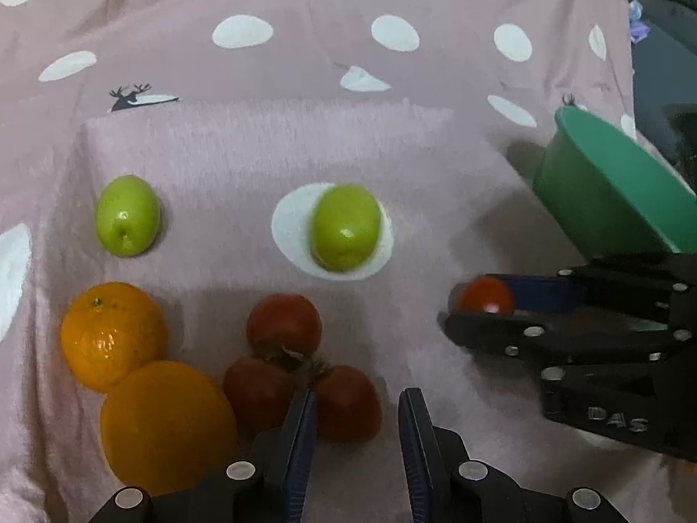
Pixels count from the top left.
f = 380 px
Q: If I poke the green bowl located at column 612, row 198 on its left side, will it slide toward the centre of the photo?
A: No
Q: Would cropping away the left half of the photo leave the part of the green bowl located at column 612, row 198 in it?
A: Yes
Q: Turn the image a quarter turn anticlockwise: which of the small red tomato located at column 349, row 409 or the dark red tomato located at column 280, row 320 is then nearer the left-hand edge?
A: The dark red tomato
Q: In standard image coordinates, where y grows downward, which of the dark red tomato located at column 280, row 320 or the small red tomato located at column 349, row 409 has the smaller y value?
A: The dark red tomato
